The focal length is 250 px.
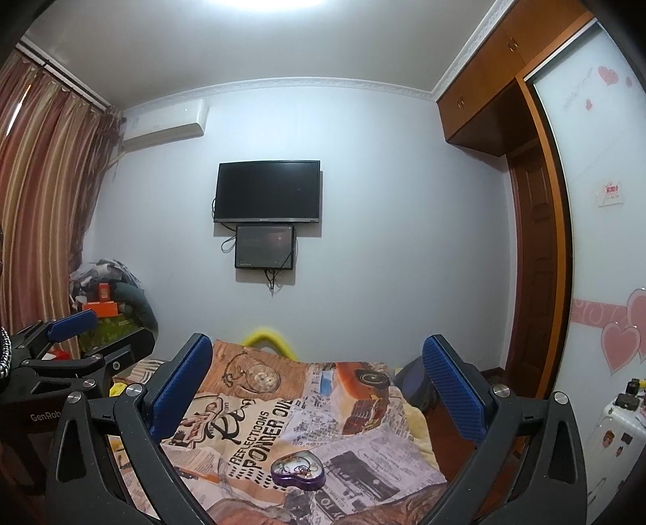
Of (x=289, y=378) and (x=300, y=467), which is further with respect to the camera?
(x=289, y=378)

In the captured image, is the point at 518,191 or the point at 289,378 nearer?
the point at 289,378

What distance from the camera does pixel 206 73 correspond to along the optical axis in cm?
146.8

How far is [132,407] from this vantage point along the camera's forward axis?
63mm

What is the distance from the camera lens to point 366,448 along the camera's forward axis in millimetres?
439

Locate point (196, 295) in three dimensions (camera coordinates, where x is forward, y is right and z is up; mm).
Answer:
(1662, -853, -204)

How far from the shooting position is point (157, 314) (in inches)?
64.87

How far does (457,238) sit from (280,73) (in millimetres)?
1974

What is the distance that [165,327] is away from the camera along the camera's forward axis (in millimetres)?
1650

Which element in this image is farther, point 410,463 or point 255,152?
point 255,152

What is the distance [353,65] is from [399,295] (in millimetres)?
1844

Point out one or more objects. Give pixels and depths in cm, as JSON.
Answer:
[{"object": "heart-shaped tin", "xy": [297, 470], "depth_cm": 35.4}]

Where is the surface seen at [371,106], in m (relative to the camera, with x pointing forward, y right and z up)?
(1.710, 0.469, 1.323)

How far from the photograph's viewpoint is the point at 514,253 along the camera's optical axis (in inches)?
65.30

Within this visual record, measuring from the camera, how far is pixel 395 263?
1.694m

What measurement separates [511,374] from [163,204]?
324.7 centimetres

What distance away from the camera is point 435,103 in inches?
67.79

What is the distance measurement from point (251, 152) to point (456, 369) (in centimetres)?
190.5
